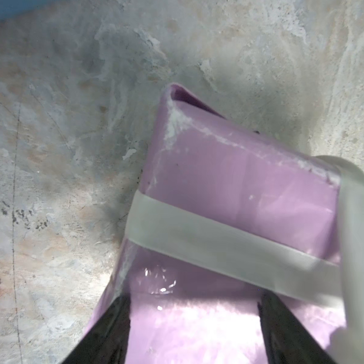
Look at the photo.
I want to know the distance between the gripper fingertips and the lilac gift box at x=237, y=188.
5.4 cm.
